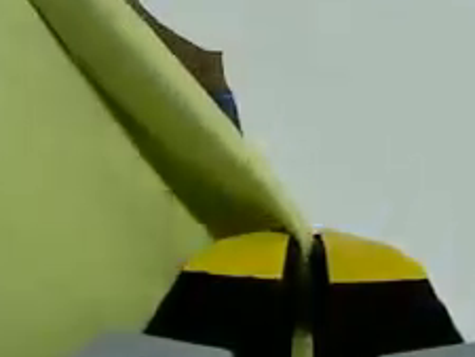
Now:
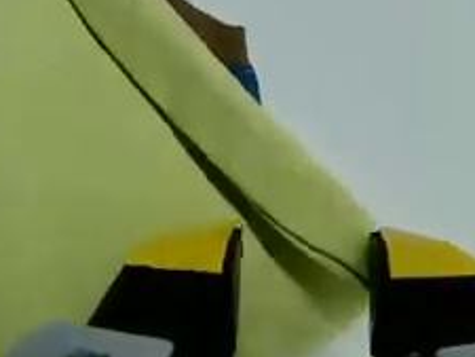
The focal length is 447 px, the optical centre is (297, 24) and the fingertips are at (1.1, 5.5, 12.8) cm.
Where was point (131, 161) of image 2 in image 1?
[108, 192]
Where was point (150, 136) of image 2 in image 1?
[128, 161]
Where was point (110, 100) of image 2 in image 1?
[88, 122]
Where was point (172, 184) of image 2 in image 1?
[149, 214]
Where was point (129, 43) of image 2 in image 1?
[108, 66]
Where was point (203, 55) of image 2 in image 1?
[183, 80]
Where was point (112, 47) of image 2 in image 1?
[90, 70]
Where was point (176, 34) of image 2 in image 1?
[155, 59]
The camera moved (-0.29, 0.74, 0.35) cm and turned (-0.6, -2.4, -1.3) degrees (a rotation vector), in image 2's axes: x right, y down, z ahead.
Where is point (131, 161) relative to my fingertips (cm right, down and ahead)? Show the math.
In image 1: (108, 192)
Lens distortion: too large to triangulate
Depth by eye ≈ 13.6 cm
Right of the camera ≈ -5.5 cm
Down from the camera ≈ 4.5 cm
Offset = (right, down, depth) - fingertips = (-5.5, 4.5, 13.6) - (1.1, 5.5, 12.8) = (-6.6, -1.0, 0.8) cm
Between the fingers? no
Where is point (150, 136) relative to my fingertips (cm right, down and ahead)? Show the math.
In image 1: (128, 161)
Lens distortion: too large to triangulate
Depth by eye ≈ 14.5 cm
Right of the camera ≈ -5.1 cm
Down from the camera ≈ 3.9 cm
Offset = (right, down, depth) - fingertips = (-5.1, 3.9, 14.5) - (1.1, 5.5, 12.8) = (-6.2, -1.6, 1.7) cm
Between the fingers? no
